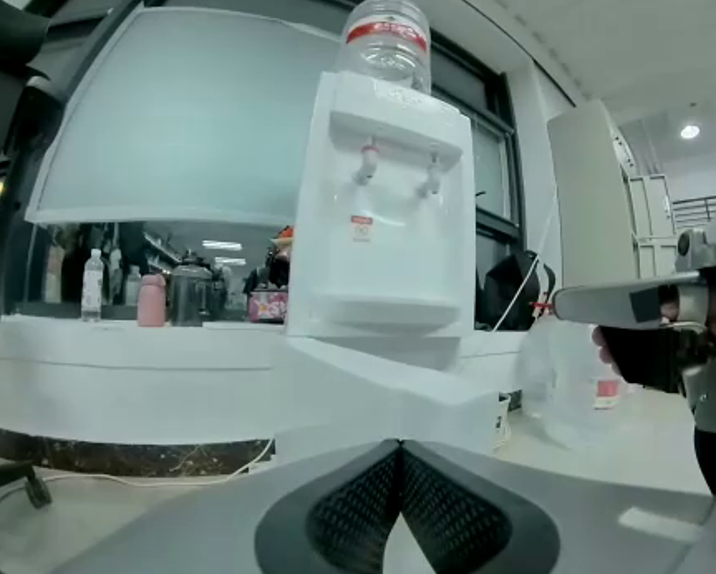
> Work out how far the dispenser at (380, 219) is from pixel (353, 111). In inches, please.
Measured in 3D, the distance from the dispenser at (380, 219) to pixel (353, 111) is 7.1 inches.
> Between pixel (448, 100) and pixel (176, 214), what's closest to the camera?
Between pixel (176, 214) and pixel (448, 100), the nearer to the camera turns out to be pixel (176, 214).
